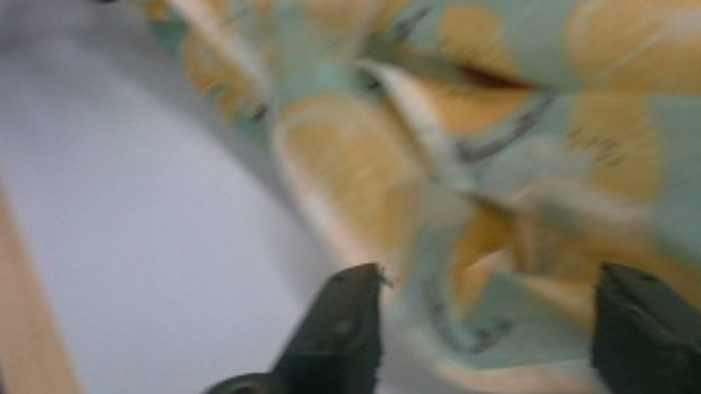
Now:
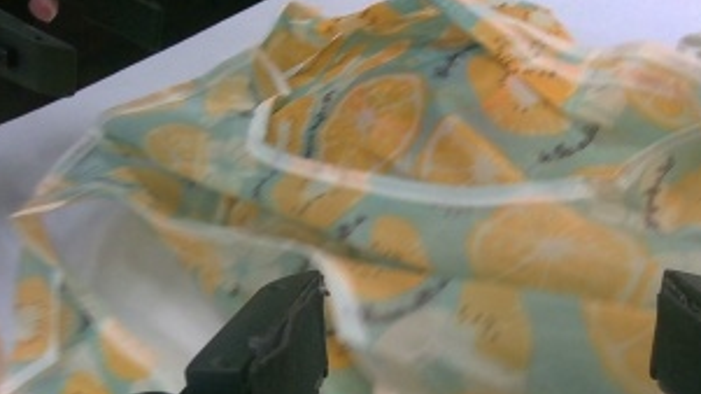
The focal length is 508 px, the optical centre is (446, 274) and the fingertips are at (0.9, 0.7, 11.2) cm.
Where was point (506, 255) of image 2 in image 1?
[621, 38]
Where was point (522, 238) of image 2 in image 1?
[645, 13]
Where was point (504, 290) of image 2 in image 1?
[626, 99]
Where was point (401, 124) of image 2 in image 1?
out of view
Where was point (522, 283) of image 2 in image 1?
[649, 83]
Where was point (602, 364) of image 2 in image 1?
out of view
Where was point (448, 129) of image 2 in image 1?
out of view
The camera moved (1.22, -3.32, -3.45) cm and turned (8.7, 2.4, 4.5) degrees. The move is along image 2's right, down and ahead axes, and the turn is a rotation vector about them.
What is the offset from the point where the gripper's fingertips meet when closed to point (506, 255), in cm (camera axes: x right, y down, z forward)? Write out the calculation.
In image 1: (621, 38)
Lens distortion: small
Corrected for the turn = (621, 38) rotated by (-8.7, -2.4, -4.5) degrees = (574, 117)
Shift in y = 117 - 255 = -138 px
Pixels from centre = 117 - 274 = -157 px
Depth = (focal length × move down - pixels from centre × move ahead) / shift = (508 × (-3.32) - (-157) × (-3.45)) / (-138) = (-1686.56 - 541.65) / (-138) = -2228.21 / (-138) = 16.1 cm
Right of the camera = (x - centre x) × depth / focal length = (506 - 446) × 16.1 / 508 = 1.9 cm
Down from the camera = (y - centre y) × depth / focal length = (255 - 274) × 16.1 / 508 = -0.6 cm
From the fingertips = (right, down, depth) - fingertips = (1.9, -0.6, 16.1) - (0.9, 0.7, 11.2) = (1.0, -1.3, 4.9) cm
Between the fingers? no
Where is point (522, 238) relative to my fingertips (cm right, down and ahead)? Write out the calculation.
In image 1: (645, 13)
Lens distortion: small
Corrected for the turn = (645, 13) rotated by (-8.7, -2.4, -4.5) degrees = (593, 94)
Shift in y = 94 - 238 = -144 px
Pixels from centre = 94 - 274 = -180 px
Depth = (focal length × move down - pixels from centre × move ahead) / shift = (508 × (-3.32) - (-180) × (-3.45)) / (-144) = (-1686.56 - 621) / (-144) = -2307.56 / (-144) = 16.0 cm
Right of the camera = (x - centre x) × depth / focal length = (522 - 446) × 16.0 / 508 = 2.4 cm
Down from the camera = (y - centre y) × depth / focal length = (238 - 274) × 16.0 / 508 = -1.1 cm
From the fingertips = (right, down, depth) - fingertips = (2.4, -1.1, 16.0) - (0.9, 0.7, 11.2) = (1.5, -1.8, 4.8) cm
Between the fingers? no
